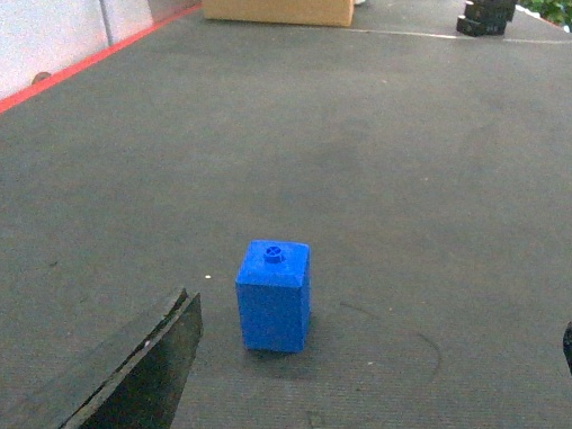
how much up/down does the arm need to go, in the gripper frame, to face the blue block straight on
down: 6.0 inches
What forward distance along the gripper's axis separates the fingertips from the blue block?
around 6.2 inches
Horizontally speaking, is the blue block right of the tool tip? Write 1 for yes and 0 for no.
0
